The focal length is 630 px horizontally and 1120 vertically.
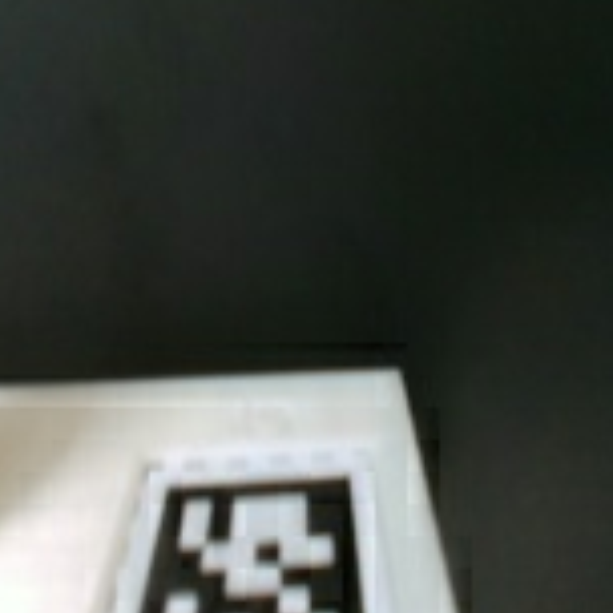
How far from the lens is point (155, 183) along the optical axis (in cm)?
9.2

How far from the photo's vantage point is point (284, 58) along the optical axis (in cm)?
9.0

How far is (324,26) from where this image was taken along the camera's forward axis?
0.089 m

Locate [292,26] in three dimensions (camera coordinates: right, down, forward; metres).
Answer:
(-0.002, -0.022, 0.089)

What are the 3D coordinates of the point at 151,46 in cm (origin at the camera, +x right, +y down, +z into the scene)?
(-2.1, -2.0, 8.9)

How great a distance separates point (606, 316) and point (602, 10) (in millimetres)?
26

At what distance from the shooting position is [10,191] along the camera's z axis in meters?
0.091

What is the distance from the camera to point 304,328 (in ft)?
0.315

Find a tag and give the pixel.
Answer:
(252, 578)

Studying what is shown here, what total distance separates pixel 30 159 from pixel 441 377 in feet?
0.205

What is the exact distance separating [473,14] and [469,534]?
4.6 cm

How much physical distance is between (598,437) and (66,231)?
3.28 inches

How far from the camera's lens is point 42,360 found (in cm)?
9.5

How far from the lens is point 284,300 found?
0.312ft

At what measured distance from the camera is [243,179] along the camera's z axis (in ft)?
0.302
